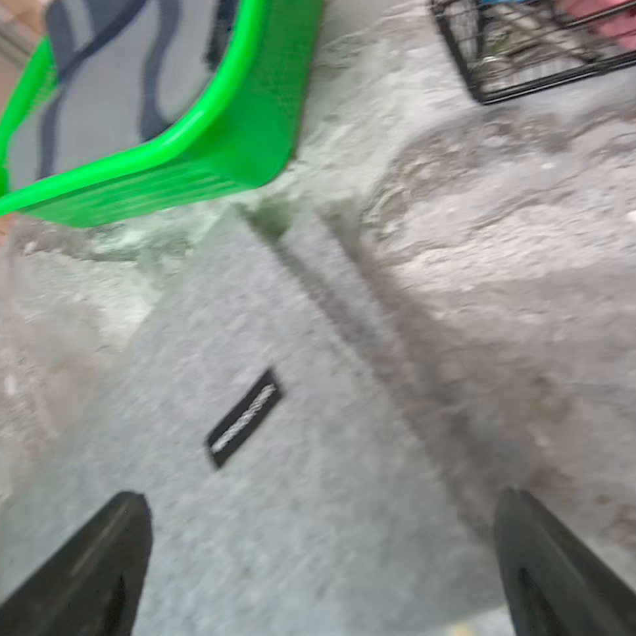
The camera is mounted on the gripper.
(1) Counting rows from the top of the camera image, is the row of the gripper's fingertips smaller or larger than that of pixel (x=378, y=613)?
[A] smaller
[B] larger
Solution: [A]
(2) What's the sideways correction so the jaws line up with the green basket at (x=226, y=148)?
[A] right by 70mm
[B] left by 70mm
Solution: [B]
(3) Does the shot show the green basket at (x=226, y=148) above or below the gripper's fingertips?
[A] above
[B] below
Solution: [A]
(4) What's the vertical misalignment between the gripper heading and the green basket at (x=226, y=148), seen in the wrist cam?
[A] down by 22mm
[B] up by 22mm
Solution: [B]
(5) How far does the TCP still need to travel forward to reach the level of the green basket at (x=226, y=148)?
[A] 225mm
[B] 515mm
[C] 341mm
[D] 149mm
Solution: [A]
